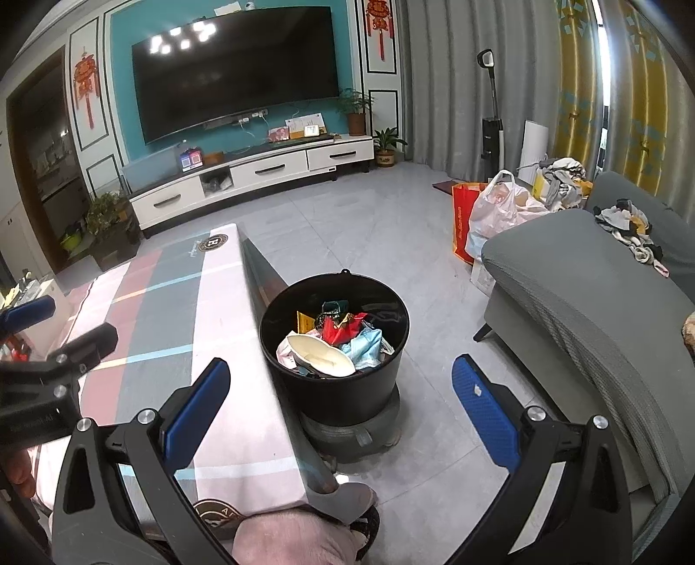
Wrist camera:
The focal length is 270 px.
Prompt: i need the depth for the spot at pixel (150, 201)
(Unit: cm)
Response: About 156.9 cm from the camera.

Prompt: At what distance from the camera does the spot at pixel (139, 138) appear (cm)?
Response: Maybe 145.5 cm.

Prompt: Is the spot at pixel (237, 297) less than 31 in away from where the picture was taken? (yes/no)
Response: yes

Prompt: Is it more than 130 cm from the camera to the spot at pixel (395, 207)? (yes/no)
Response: yes

